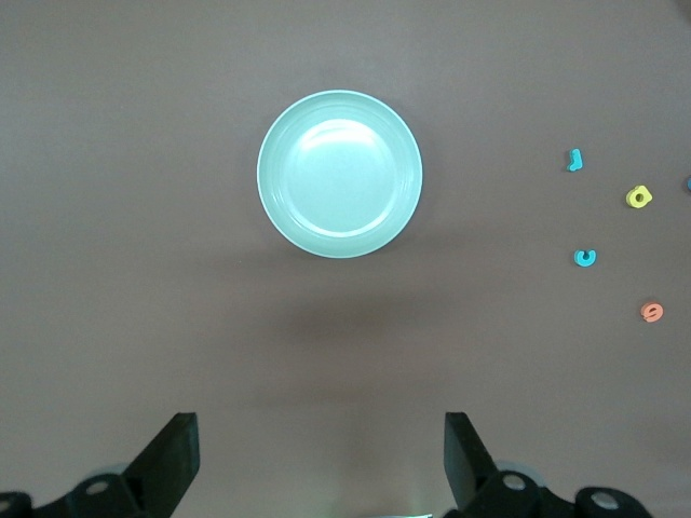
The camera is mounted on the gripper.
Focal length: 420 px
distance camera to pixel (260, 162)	49 cm
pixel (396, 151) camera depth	51 cm
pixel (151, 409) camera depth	60 cm
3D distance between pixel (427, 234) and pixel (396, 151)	11 cm
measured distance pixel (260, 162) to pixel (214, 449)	42 cm
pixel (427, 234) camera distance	54 cm
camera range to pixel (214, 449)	62 cm
